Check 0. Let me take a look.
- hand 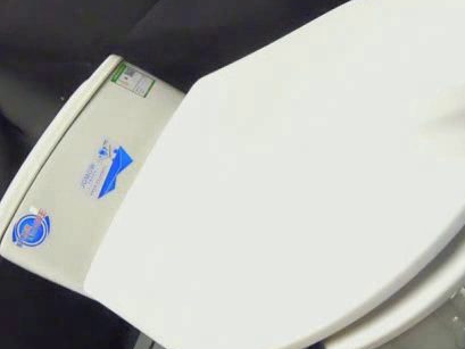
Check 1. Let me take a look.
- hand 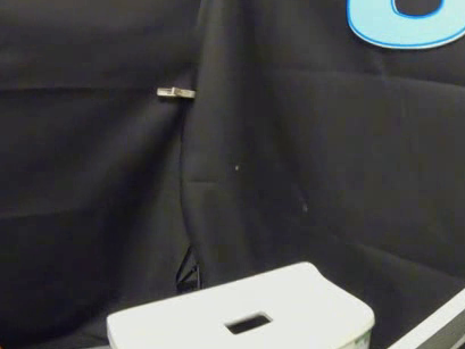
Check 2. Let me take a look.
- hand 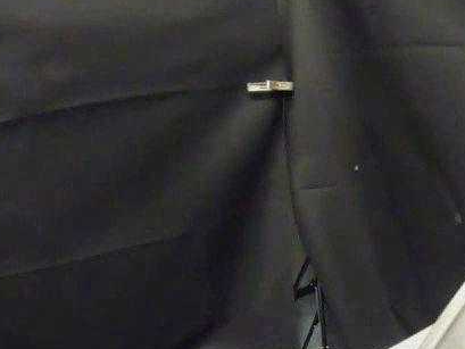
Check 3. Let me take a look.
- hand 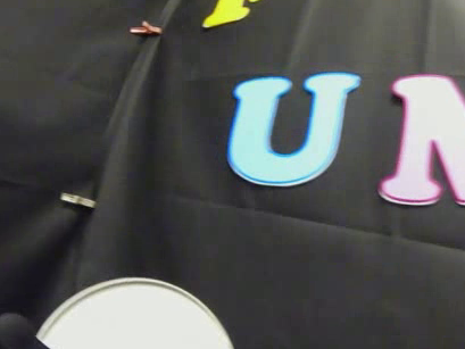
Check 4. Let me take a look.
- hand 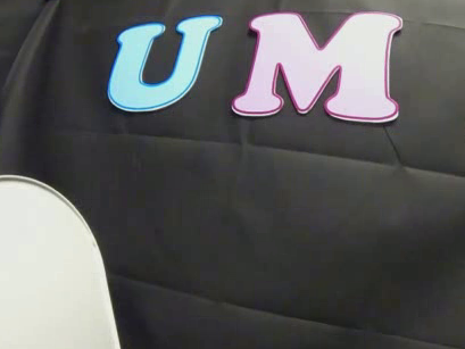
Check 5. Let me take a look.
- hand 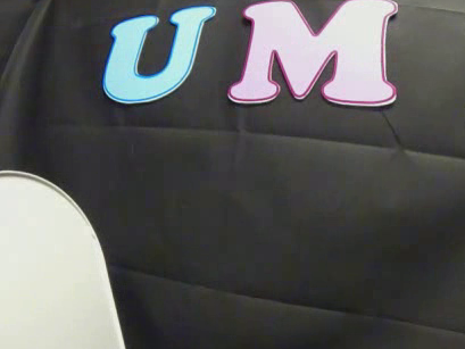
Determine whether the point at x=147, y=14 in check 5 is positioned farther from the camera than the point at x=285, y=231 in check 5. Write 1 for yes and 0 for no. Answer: 1
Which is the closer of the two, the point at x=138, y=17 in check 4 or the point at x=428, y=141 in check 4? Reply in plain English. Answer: The point at x=428, y=141 in check 4, it seems.
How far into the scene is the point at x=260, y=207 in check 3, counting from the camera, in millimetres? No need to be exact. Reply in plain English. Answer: Somewhere near 831 millimetres.
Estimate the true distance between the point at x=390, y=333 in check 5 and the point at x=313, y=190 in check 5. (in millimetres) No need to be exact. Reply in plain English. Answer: It's about 349 millimetres.
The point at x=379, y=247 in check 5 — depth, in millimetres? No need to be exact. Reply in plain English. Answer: Its depth is about 625 millimetres.
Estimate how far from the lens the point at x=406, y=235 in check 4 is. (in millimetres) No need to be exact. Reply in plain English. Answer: I'd say 616 millimetres.
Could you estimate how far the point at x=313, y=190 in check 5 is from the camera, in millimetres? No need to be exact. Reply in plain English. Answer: Roughly 696 millimetres.
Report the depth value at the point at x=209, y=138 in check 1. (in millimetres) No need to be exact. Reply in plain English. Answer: 1129 millimetres.
